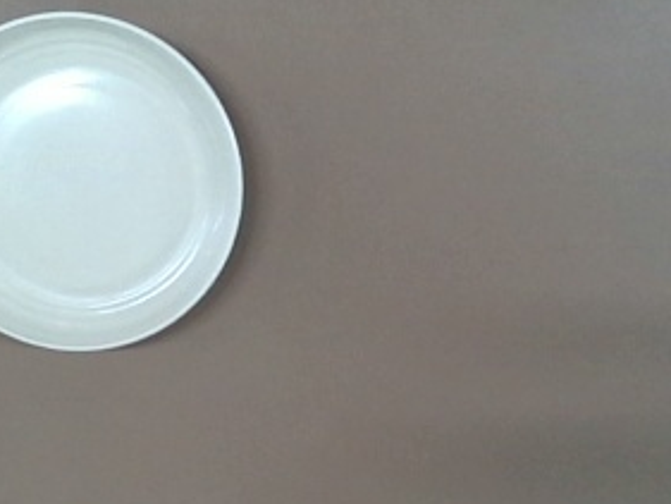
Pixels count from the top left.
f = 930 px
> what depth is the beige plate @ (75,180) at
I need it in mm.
The beige plate @ (75,180) sits about 552 millimetres away.
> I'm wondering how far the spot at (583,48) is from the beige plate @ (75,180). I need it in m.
About 0.313 metres, straight-line.
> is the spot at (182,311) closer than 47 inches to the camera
Yes.
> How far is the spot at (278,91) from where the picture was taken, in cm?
55.6 centimetres or so.
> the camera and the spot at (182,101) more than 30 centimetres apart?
Yes.
